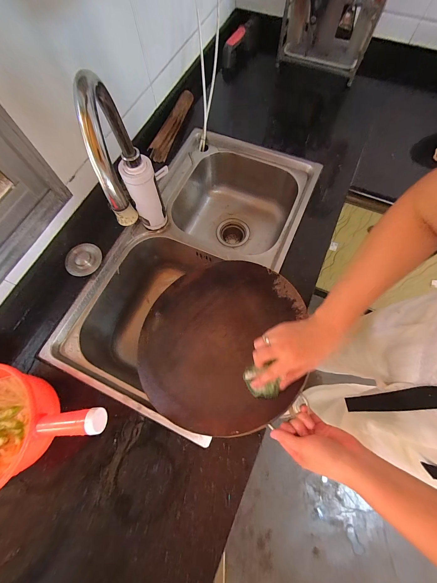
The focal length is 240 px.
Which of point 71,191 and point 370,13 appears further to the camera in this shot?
point 370,13

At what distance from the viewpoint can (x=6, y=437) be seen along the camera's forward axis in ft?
1.372

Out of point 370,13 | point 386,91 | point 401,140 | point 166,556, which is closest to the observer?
point 166,556

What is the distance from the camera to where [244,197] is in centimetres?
82.8

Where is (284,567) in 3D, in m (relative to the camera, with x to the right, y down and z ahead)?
(0.256, 1.063, 0.942)

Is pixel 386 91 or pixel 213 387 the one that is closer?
pixel 213 387

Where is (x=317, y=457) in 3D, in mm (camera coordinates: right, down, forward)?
(132, 222, 326)

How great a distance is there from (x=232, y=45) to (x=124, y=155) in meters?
0.691

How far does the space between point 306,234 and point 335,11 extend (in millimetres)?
927

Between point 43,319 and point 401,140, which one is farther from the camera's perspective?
point 401,140

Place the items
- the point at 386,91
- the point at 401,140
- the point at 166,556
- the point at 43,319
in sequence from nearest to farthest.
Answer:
the point at 166,556, the point at 43,319, the point at 386,91, the point at 401,140

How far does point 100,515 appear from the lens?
404 millimetres

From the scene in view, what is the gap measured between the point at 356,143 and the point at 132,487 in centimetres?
129.1

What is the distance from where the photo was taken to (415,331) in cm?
43.9

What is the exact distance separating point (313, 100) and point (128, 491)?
1.248m

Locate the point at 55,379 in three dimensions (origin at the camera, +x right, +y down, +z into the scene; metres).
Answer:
(-0.328, 0.178, 0.494)

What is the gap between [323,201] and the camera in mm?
1304

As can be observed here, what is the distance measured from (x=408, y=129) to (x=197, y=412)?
1.148m

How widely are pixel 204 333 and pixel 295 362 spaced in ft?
0.633

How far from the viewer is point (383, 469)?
30.3 centimetres

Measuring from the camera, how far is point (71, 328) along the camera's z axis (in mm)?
546

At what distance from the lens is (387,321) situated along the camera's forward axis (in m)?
0.556

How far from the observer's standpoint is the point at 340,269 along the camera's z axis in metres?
1.031
